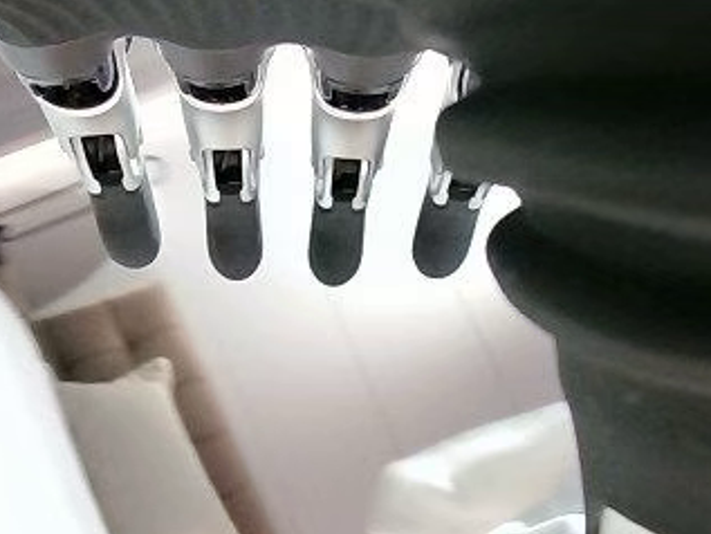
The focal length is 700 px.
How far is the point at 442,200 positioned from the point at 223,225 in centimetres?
6.3

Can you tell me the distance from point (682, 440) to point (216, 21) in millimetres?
69

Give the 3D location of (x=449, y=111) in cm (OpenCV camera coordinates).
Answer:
(0.9, -1.4, 7.2)

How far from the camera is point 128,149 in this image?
0.15 meters

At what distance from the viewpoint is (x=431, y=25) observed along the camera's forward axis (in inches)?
2.67

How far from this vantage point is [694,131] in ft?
0.17

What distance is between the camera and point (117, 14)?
9.0 cm

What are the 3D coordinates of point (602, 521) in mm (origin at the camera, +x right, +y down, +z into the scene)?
(26, 27, 73)

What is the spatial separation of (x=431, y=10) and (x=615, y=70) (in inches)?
0.67

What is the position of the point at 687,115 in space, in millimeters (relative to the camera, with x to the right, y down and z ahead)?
(22, -10, 53)

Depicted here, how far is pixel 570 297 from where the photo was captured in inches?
2.52

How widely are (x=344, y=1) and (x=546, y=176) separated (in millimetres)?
36

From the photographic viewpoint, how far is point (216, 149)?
0.17m

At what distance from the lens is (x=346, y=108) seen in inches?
5.79

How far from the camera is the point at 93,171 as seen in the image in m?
0.15

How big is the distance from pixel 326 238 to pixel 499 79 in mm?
124

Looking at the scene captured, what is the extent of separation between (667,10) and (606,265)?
0.74 inches

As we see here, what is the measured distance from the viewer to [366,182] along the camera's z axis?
172mm
